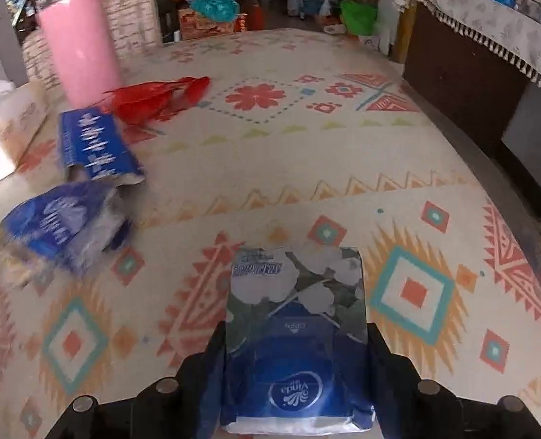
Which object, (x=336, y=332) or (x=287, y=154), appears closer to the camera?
(x=336, y=332)

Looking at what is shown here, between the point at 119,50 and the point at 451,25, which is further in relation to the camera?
the point at 451,25

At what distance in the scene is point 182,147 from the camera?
0.219 metres

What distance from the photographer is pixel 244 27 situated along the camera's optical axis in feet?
7.749

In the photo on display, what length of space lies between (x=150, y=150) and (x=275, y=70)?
0.555ft

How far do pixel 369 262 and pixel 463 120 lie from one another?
142.3cm

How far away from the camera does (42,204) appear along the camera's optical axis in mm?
141

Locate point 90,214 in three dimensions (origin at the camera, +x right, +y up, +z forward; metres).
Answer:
(-0.104, 0.005, 0.150)

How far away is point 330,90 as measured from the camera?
0.870 feet

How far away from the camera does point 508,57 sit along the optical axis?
633 millimetres

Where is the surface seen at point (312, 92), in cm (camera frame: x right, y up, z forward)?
(3.8, 12.1, 26.4)

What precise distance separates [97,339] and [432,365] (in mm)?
169

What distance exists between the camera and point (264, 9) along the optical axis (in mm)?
3144

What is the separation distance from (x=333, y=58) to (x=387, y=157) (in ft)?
0.652

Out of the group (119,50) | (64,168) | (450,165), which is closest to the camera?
(64,168)

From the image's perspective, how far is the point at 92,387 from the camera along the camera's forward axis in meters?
0.112

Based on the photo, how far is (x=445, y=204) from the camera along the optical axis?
171 millimetres

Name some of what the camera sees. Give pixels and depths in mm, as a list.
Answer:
- crumpled blue wrapper (63, 227): 139 mm
- small blue tissue packet (296, 338): 95 mm
- red plastic bag (155, 99): 248 mm
